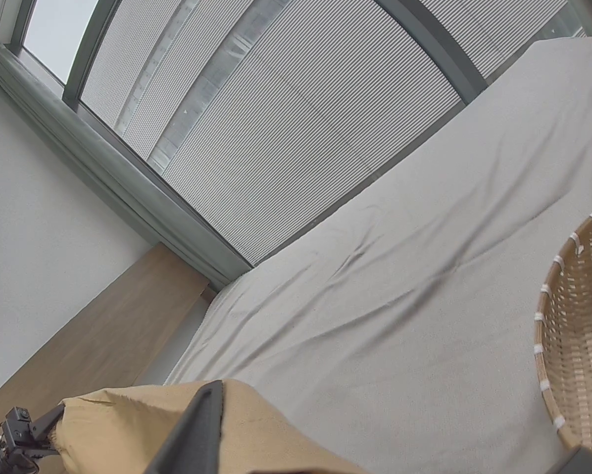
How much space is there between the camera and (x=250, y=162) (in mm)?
1222

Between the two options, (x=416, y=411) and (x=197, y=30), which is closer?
(x=416, y=411)

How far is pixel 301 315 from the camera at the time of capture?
0.64m

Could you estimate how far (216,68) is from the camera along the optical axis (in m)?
1.04

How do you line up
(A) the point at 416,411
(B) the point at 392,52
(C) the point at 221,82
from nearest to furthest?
1. (A) the point at 416,411
2. (B) the point at 392,52
3. (C) the point at 221,82

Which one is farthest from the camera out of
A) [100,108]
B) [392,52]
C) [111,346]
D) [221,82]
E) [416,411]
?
[100,108]

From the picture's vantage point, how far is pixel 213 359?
2.535 ft

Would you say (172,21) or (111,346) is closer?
(111,346)

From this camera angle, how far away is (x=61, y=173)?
3.666ft

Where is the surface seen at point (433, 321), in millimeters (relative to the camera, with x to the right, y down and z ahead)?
(210, 119, 366)

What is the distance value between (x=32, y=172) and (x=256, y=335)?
1.56m

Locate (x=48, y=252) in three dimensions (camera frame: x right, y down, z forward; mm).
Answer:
(-1153, 61, 849)

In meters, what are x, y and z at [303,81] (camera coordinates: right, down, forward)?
(0.061, -0.660, 1.035)

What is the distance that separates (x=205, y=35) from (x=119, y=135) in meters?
0.79

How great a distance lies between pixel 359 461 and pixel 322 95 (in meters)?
1.18

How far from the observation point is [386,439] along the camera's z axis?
0.876 ft

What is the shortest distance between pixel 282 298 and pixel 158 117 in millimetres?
1147

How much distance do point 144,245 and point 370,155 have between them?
129.8 centimetres

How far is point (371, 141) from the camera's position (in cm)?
110.1

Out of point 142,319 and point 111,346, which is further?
point 142,319

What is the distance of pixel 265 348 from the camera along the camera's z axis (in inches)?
24.89

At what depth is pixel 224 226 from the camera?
140.3 centimetres

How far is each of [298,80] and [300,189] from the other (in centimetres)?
48.9
